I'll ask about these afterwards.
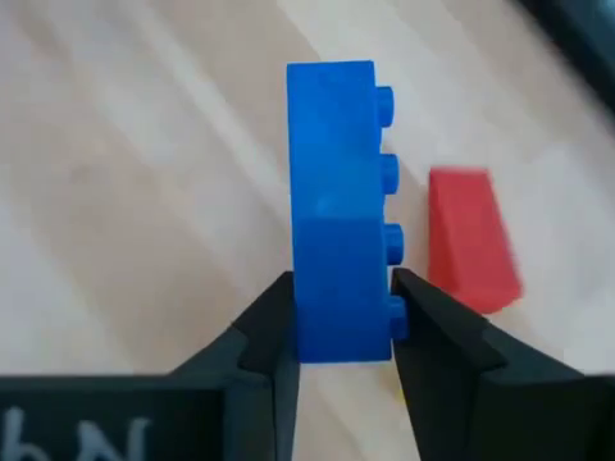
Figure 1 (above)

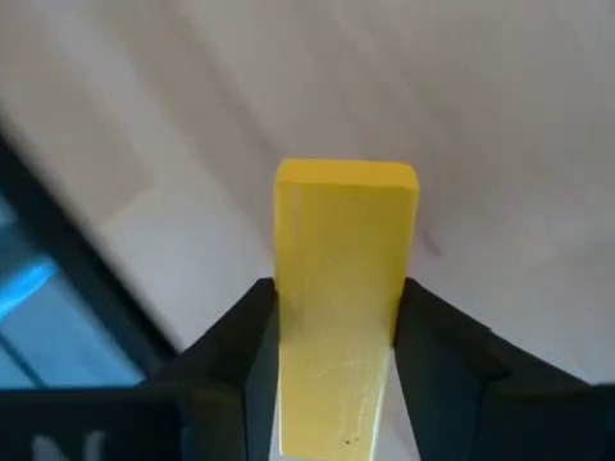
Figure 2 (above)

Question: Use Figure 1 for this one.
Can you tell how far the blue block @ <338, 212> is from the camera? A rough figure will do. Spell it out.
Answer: nine centimetres

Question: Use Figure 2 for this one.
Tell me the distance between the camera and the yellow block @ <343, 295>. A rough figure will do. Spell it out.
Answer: nine centimetres

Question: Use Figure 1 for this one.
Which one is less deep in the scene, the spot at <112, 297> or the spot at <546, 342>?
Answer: the spot at <112, 297>

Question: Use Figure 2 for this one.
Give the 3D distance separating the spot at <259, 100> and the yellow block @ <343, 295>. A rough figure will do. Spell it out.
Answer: six centimetres

